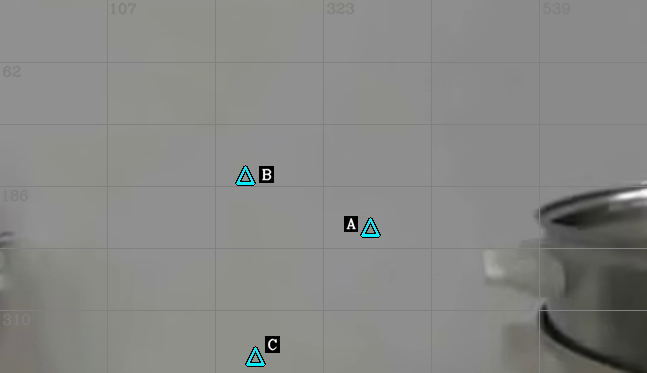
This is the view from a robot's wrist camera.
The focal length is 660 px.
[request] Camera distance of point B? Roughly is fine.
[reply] That's 686 mm.
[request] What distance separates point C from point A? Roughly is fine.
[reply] Approximately 186 mm.
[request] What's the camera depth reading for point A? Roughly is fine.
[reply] I'd estimate 693 mm.
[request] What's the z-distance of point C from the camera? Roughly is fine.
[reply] I'd say 697 mm.
